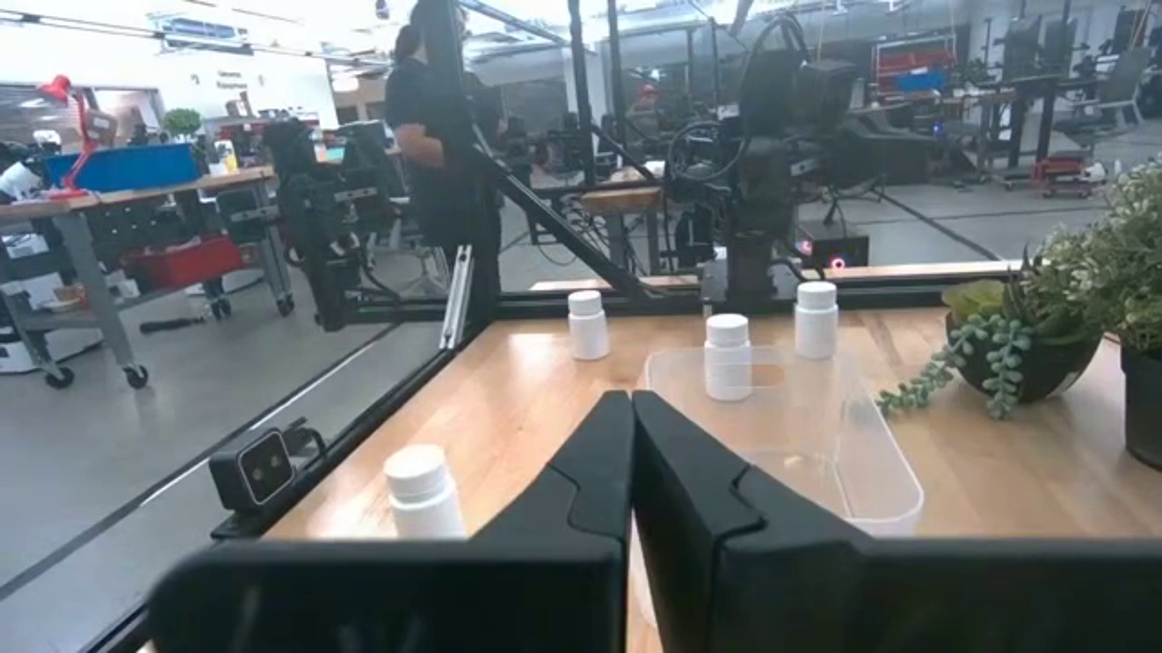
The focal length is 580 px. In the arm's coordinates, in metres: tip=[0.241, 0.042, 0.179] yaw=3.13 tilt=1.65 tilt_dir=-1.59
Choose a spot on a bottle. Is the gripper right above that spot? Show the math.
Bottle: pixel (422, 483)
Spot straight below the gripper: below the picture
Error right in the picture ≈ -0.113 m
Error up in the picture ≈ 0.198 m
Picture right, in the arm's axes = (cos(yaw), sin(yaw)) = (cos(3.13), sin(3.13)) = (-1.000, 0.012)
Picture up, in the arm's axes = (-sin(yaw), cos(yaw)) = (-0.012, -1.000)
Move = error right * picture right + error up * picture up = -0.113 * (-1.000, 0.012) + 0.198 * (-0.012, -1.000) = (0.111, -0.199) m
Goal = tip + move = (0.241, 0.042) + (0.111, -0.199) = (0.352, -0.157) m
Distance to move = sqrt(0.111^2 + (-0.199)^2) = 0.228 m
Lined up (within 0.02 m)? 0.228 >= 0.02, so no
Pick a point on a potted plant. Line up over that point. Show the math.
Potted plant: pixel (1019, 350)
Spot straight below the gripper: below the picture
Error right in the picture ≈ 0.306 m
Error up in the picture ≈ 0.304 m
Picture right, in the arm's axes = (cos(yaw), sin(yaw)) = (cos(3.13), sin(3.13)) = (-1.000, 0.012)
Picture up, in the arm's axes = (-sin(yaw), cos(yaw)) = (-0.012, -1.000)
Move = error right * picture right + error up * picture up = 0.306 * (-1.000, 0.012) + 0.304 * (-0.012, -1.000) = (-0.310, -0.300) m
Goal = tip + move = (0.241, 0.042) + (-0.310, -0.300) = (-0.069, -0.258) m
Distance to move = sqrt((-0.310)^2 + (-0.300)^2) = 0.431 m
Lined up before the move (within 0.02 m)? 0.431 >= 0.02, so no
